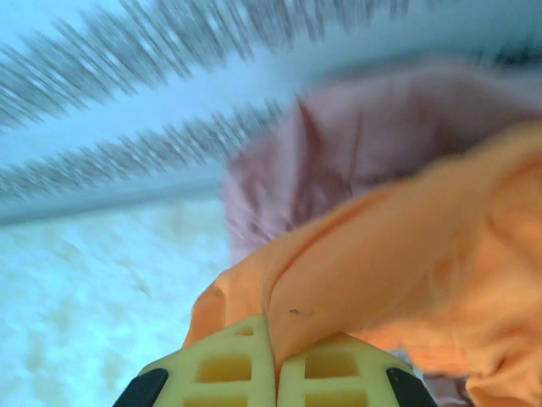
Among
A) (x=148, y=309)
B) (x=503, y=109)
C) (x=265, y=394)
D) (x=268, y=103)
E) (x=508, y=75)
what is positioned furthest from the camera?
(x=148, y=309)

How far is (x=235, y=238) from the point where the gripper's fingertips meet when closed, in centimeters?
14.8

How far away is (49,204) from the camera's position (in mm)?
526

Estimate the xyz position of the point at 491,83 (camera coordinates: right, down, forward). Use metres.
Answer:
(0.151, -0.085, 0.226)

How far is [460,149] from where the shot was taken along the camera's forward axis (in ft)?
0.872

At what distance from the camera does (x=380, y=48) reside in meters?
0.266

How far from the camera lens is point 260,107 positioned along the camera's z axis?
1.083 ft

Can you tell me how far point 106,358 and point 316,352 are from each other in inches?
16.82

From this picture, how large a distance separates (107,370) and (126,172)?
24.9cm

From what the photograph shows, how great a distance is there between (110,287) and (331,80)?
1.239ft

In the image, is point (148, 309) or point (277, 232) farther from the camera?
point (148, 309)

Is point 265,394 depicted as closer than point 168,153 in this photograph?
Yes

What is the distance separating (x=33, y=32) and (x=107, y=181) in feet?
0.795

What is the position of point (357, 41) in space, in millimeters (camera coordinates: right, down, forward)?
(68, -130, 259)

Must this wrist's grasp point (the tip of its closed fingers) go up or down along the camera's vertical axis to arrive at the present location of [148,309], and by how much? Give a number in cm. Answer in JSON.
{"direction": "down", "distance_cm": 9.1}

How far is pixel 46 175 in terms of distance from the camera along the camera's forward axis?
0.451m

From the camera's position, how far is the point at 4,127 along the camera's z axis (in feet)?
1.163

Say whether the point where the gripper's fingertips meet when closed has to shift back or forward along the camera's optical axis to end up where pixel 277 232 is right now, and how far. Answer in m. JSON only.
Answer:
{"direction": "forward", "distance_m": 0.137}

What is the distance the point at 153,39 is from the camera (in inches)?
10.12

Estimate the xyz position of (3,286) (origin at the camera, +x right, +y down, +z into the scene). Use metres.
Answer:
(-0.417, 0.123, 0.514)

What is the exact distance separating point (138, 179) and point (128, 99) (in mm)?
164

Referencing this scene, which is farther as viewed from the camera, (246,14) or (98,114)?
(98,114)

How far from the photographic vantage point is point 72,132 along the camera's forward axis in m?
0.365

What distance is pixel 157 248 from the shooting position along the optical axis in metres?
0.442

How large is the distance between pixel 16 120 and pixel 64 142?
4.8cm

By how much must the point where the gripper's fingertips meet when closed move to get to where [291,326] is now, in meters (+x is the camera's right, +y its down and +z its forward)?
(0.004, -0.008, -0.019)

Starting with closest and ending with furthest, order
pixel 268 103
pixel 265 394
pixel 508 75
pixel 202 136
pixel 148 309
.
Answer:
pixel 265 394
pixel 508 75
pixel 268 103
pixel 202 136
pixel 148 309
